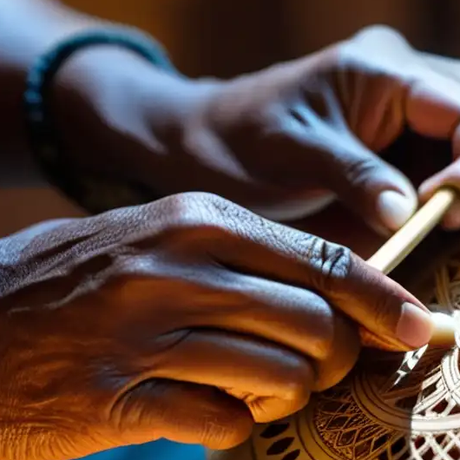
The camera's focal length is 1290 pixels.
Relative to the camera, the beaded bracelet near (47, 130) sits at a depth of 461 millimetres.
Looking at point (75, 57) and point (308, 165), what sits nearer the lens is point (308, 165).
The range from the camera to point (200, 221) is 298 millimetres.
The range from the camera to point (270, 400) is 307 millimetres.
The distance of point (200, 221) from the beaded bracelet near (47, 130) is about 184 millimetres.
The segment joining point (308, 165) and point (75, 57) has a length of 133 millimetres.
